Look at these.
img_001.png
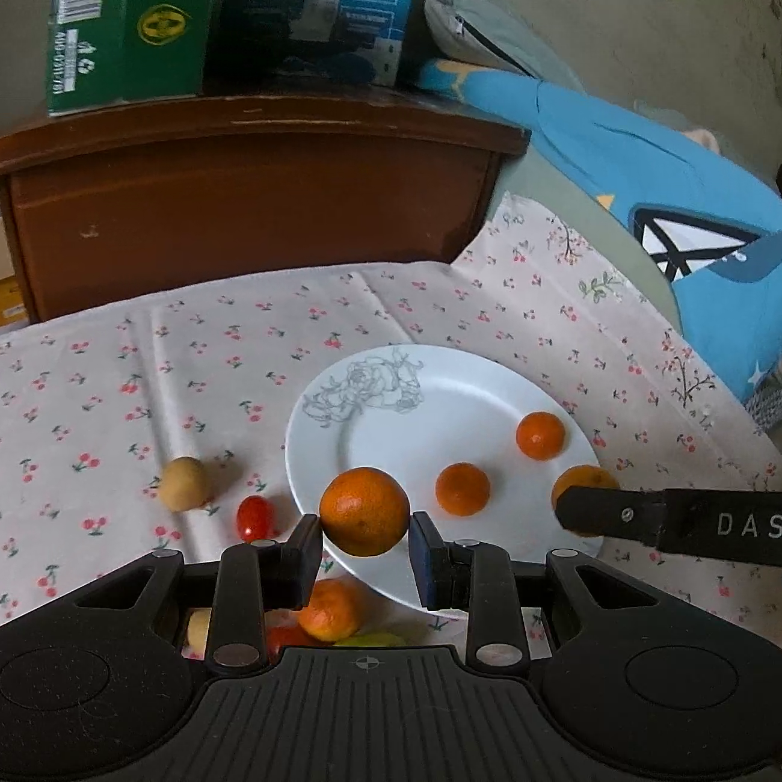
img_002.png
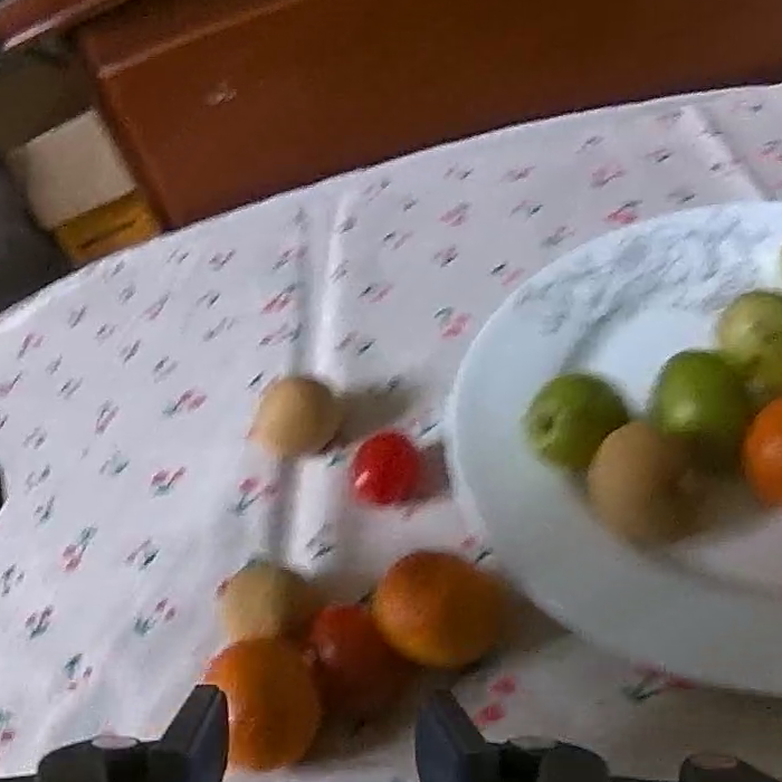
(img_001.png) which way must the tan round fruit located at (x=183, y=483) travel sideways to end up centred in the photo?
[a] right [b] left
a

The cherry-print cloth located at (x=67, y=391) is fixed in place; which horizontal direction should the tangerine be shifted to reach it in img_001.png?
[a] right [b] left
b

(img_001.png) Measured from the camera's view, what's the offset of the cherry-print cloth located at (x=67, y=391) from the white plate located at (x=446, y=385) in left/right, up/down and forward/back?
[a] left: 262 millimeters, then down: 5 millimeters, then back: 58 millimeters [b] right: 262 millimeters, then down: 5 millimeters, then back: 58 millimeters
a

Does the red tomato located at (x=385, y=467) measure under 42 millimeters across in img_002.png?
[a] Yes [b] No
a

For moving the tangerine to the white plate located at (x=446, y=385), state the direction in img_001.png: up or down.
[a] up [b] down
a

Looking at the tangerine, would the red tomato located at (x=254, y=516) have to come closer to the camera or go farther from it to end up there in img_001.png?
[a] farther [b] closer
b

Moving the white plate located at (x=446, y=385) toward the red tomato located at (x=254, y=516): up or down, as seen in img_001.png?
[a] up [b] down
b

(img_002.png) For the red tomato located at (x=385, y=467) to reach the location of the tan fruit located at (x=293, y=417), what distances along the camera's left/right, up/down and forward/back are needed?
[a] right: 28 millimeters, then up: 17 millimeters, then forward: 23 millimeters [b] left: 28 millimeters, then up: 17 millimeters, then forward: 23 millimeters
b

